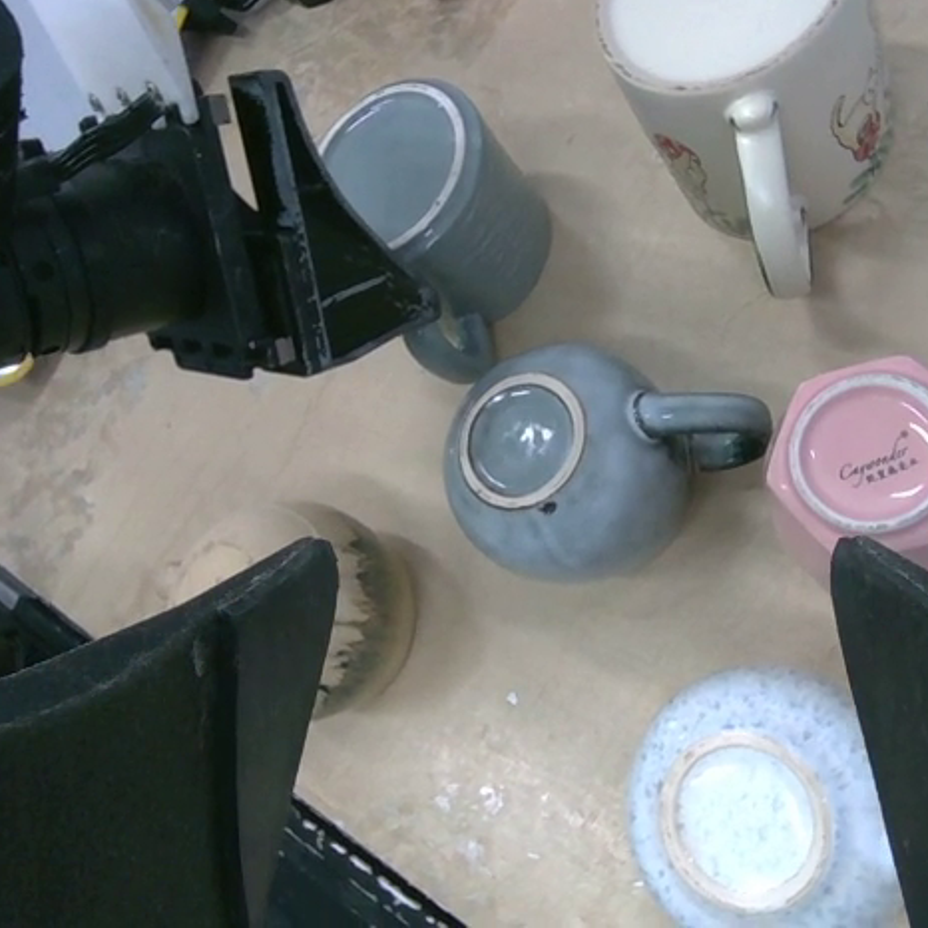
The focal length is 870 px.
Dragging the pink mug located at (901, 464) to the left in the image: away from the centre or toward the centre?
toward the centre
In a mirror-image copy of the picture, is the pink mug located at (901, 464) farther right than the grey mug located at (431, 186)?
no
Using a camera frame where z increases straight out from the lens, is the z value of the grey mug located at (431, 186) smaller than that of the pink mug located at (901, 464)?
no
Seen from the camera, would moving rightward make the gripper's sideways miss of the grey mug located at (431, 186) worse?
yes
